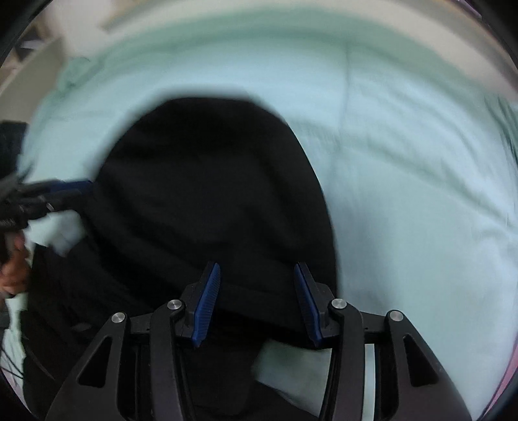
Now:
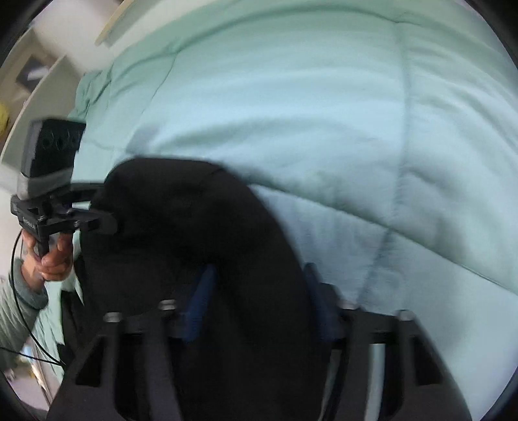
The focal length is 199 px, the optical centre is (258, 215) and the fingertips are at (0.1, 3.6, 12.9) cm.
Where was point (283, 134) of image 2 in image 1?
[269, 104]
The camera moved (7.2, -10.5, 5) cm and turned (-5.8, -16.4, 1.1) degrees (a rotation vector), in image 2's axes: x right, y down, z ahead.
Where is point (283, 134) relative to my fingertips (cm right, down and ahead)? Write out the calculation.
In image 1: (269, 104)
Lens distortion: too large to triangulate
Depth by eye: about 12.1 cm
Right of the camera: about 1.7 cm
Down from the camera: about -5.2 cm
Offset = (right, down, depth) - fingertips = (1.7, -5.2, 12.1) - (0.1, 3.6, 12.9) = (1.6, -8.8, -0.8) cm
Between the fingers? no
